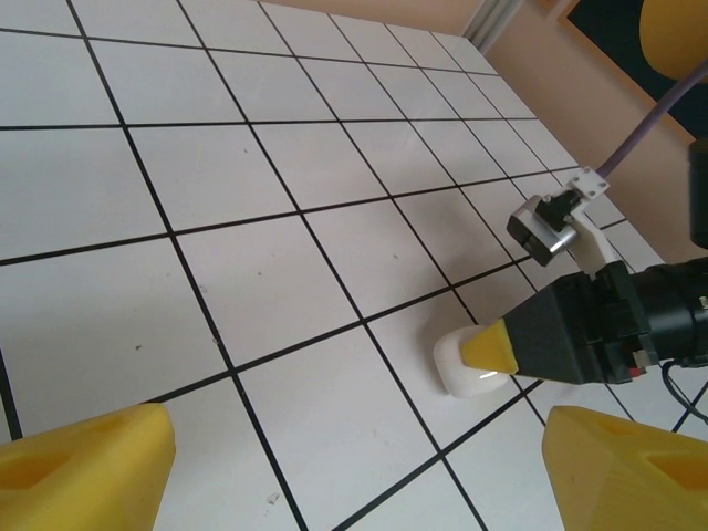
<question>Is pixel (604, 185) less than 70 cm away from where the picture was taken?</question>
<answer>Yes.</answer>
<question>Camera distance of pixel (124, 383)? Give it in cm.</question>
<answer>22.2 cm.</answer>
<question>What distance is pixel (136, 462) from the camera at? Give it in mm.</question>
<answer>78 mm.</answer>
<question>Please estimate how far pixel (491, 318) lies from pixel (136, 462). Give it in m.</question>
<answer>0.333 m.</answer>
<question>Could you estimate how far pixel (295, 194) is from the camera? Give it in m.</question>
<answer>0.352 m.</answer>
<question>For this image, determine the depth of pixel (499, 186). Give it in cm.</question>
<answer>50.3 cm.</answer>
